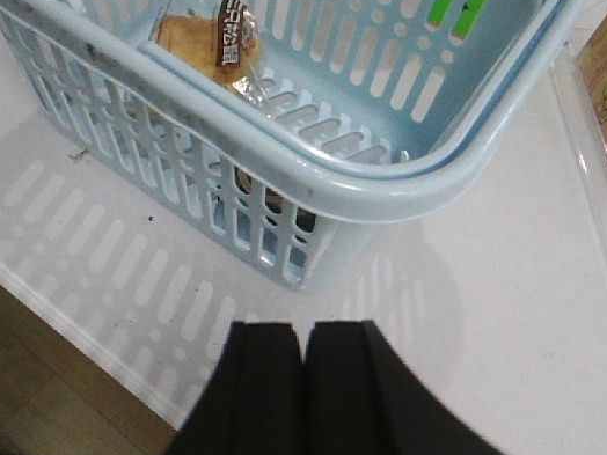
Measure the straight-line distance from the spot at pixel <498, 327> to the spot at pixel <60, 278>.
(1) 296 mm (2) 87 mm (3) 160 mm (4) 47 mm
1
Out of the spot at pixel <205, 395> and the spot at pixel <60, 278>, which one is the farther away?
(1) the spot at pixel <205, 395> (2) the spot at pixel <60, 278>
2
What's the camera's distance to the spot at pixel <337, 444>?
(1) 41 mm (2) 156 mm (3) 80 mm (4) 21 mm
3
